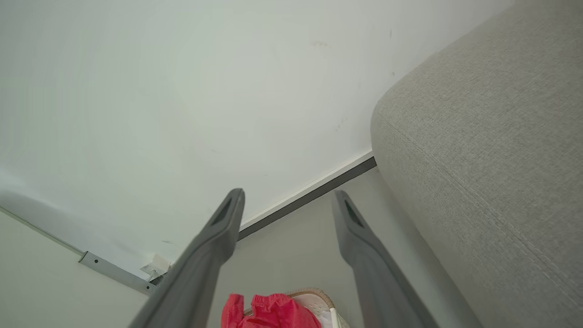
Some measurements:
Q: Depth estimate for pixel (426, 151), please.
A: 28 cm.
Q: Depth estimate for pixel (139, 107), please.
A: 62 cm.
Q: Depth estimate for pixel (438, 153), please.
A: 26 cm.
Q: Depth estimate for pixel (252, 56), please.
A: 56 cm.
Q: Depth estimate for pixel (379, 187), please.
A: 71 cm.
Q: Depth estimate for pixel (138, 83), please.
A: 59 cm.
